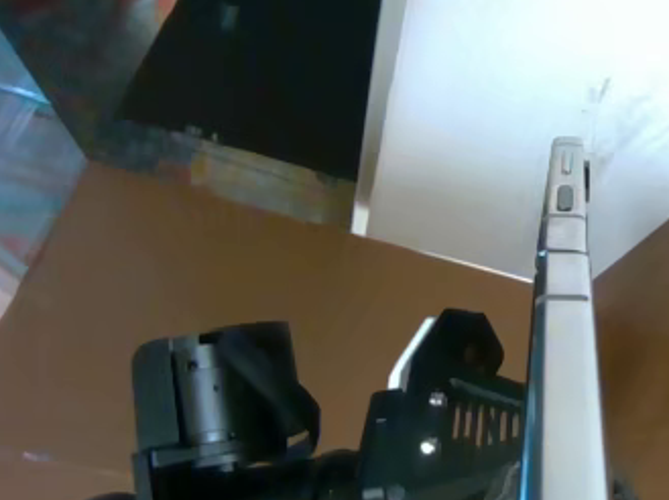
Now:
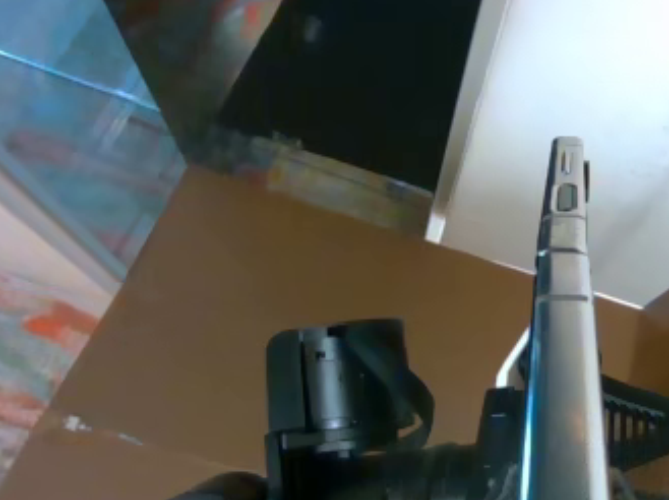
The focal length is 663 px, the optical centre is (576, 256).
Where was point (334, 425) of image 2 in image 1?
[212, 439]
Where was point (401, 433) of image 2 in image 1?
[290, 442]
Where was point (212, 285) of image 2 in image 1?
[120, 288]
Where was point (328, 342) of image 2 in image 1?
[202, 350]
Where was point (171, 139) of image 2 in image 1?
[69, 134]
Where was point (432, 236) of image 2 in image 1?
[357, 229]
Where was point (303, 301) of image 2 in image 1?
[215, 300]
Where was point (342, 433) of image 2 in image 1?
[222, 447]
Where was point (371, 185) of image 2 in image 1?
[290, 178]
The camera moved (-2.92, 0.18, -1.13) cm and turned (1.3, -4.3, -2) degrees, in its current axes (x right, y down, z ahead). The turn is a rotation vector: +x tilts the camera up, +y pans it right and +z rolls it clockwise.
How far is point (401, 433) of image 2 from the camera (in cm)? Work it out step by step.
In image 1: (290, 442)
Lens distortion: small
With the camera's turn undone = (290, 442) rotated by (-1.3, 4.3, 2) degrees = (339, 444)
Disparity in x = 339 - 401 = -62 px
Pixels from centre = 339 - 576 = -237 px
Depth = (focal length * move right - pixels from centre * move ahead) / disparity = (663 * (-2.92) - (-237) * (-1.13)) / (-62) = (-1935.96 - 267.81) / (-62) = -2203.77 / (-62) = 35.5 cm
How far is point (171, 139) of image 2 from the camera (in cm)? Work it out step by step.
In image 1: (69, 134)
Lens distortion: too large to triangulate
Depth ~ 107.8 cm
